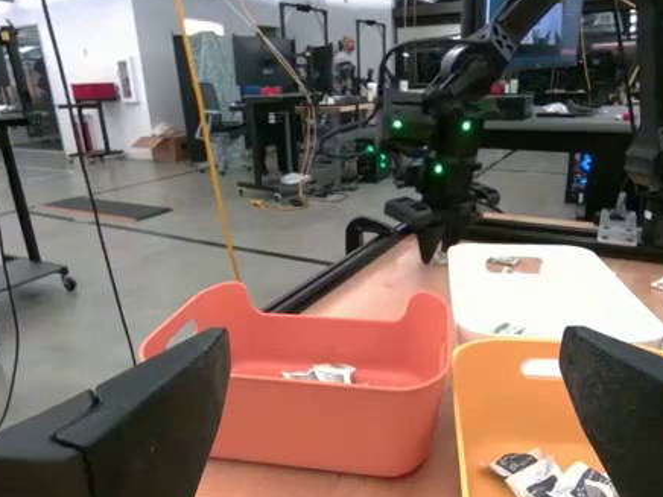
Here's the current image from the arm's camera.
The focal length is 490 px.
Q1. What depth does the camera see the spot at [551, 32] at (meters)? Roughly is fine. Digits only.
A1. 1.21

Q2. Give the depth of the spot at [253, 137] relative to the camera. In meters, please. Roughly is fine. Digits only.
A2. 3.76

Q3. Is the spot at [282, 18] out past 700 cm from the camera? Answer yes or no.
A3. no

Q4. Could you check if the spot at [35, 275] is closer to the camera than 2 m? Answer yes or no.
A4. no

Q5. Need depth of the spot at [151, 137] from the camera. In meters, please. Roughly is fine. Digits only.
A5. 4.97

